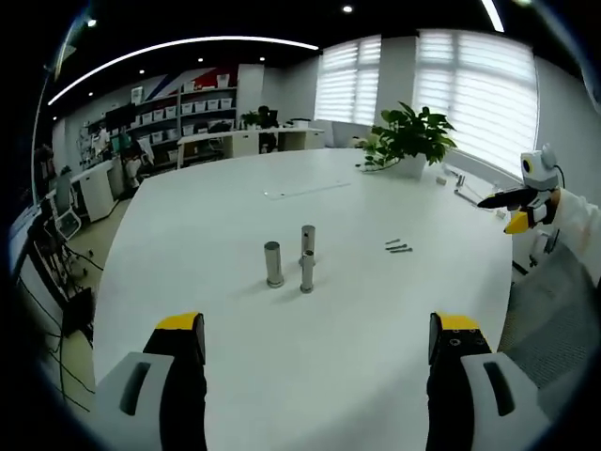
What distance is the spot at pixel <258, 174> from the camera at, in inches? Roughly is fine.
About 27 in from the camera.
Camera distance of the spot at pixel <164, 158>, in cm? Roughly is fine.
That's 360 cm.
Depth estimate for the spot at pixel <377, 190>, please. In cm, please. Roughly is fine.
Somewhere near 63 cm.
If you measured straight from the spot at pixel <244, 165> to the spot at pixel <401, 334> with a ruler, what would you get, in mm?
They're about 836 mm apart.
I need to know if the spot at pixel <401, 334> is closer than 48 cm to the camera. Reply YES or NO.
YES
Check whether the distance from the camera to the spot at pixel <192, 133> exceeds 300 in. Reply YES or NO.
NO
